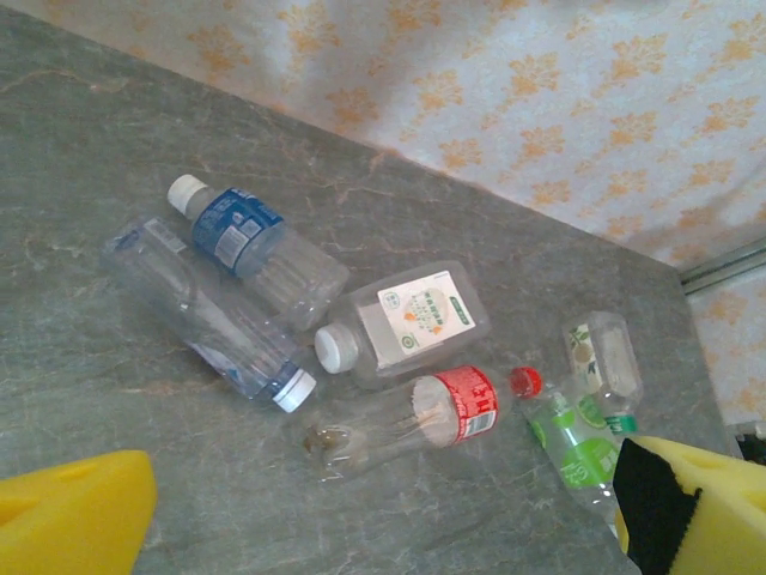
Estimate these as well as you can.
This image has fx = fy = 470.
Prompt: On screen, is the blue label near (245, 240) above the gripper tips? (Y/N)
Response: Y

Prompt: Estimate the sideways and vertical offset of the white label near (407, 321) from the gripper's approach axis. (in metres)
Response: right 0.021 m, then down 0.132 m

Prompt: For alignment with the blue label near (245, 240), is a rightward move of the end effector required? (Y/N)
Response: N

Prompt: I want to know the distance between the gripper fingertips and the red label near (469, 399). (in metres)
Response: 0.314 m

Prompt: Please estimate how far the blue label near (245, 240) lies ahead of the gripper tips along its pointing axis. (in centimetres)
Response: 26.9 cm

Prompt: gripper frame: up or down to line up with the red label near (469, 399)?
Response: down

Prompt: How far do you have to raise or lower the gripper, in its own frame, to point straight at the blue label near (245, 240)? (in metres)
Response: down 0.051 m

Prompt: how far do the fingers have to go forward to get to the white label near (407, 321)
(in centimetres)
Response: 28.7 cm

